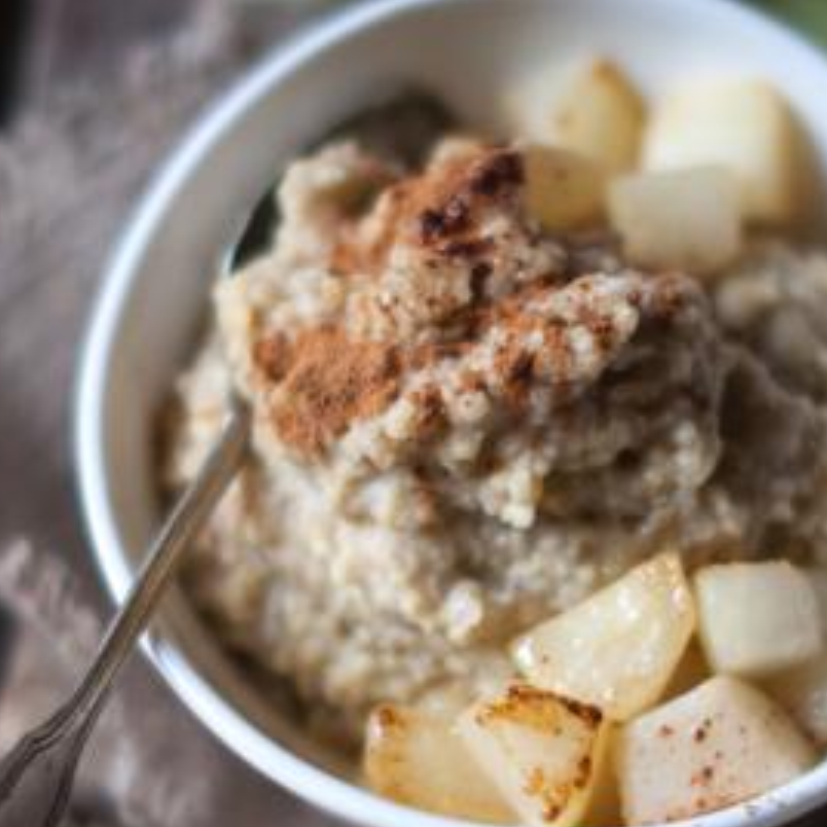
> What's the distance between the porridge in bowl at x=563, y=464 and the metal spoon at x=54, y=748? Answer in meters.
approx. 0.087 m
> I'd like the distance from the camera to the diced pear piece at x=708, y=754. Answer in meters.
approx. 0.436 m
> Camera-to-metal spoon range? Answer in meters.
approx. 0.436 m
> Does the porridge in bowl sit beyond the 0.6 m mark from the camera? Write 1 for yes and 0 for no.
0
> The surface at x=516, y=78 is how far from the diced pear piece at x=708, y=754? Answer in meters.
approx. 0.144 m
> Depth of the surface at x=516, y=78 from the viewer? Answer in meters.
approx. 0.518 m
